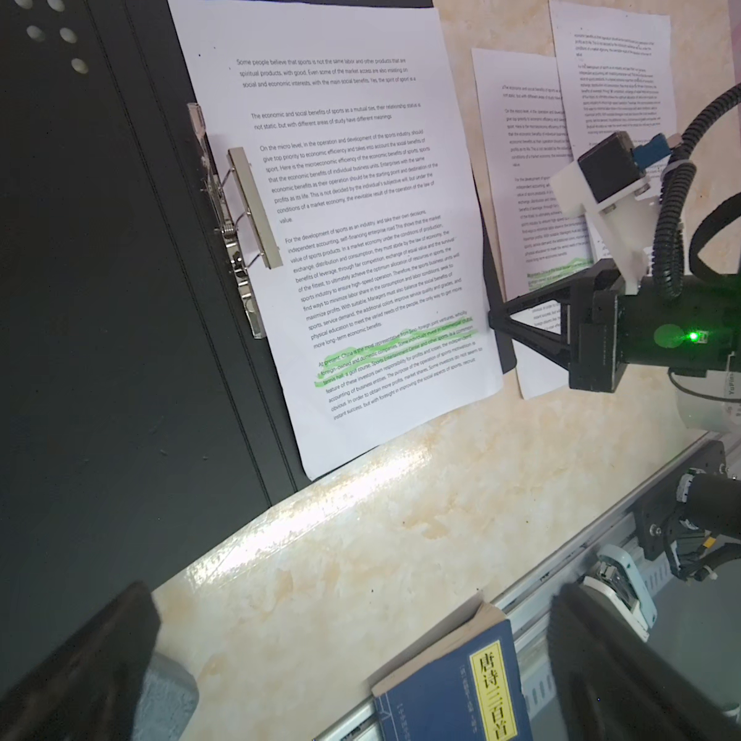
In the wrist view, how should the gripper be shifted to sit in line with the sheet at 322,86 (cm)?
1.6 centimeters to the left, 12.4 centimeters up.
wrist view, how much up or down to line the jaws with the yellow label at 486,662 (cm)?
27.6 centimeters down.
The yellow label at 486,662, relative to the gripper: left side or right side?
Right.
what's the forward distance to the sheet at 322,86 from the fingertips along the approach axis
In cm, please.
28.8 centimeters.
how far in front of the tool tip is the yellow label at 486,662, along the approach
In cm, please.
14.7 centimeters.
